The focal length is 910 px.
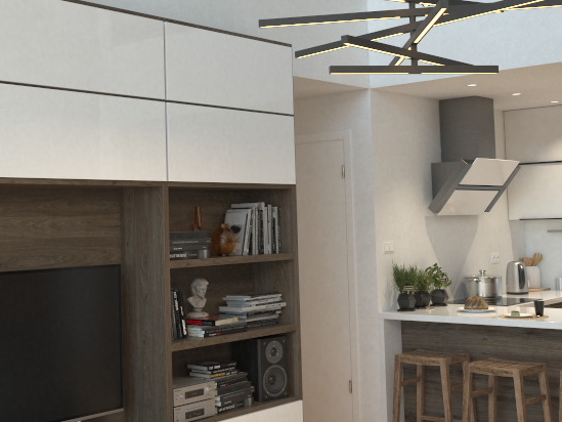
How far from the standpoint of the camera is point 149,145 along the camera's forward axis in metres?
4.23

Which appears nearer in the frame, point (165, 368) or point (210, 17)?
point (165, 368)

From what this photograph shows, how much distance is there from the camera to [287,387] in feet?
16.5

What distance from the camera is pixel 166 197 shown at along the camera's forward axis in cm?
433

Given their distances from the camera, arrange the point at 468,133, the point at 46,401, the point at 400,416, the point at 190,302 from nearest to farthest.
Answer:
the point at 46,401
the point at 190,302
the point at 400,416
the point at 468,133

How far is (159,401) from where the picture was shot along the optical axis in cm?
434

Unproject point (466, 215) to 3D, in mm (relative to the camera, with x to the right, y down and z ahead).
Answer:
(1478, 33, 7361)

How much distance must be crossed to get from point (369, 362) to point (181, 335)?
2.20 meters

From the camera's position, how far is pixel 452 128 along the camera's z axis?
7.01 m

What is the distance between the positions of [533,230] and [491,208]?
2.17ft

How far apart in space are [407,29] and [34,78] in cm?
158

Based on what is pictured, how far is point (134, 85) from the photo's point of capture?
417cm

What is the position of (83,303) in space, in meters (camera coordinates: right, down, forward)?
(-0.91, 0.42, 4.15)

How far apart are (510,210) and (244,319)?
3.79 metres

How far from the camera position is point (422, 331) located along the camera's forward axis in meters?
6.36

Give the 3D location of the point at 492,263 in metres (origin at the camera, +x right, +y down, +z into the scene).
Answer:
(1.76, 0.43, 7.69)

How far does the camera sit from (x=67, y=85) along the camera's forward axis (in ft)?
12.7

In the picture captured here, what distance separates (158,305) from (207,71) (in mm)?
1198

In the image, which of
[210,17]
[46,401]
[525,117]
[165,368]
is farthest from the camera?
[525,117]

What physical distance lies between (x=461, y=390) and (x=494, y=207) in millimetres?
2085

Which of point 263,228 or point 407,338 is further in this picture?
point 407,338

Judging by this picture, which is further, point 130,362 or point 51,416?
point 130,362

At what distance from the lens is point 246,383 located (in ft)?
15.8
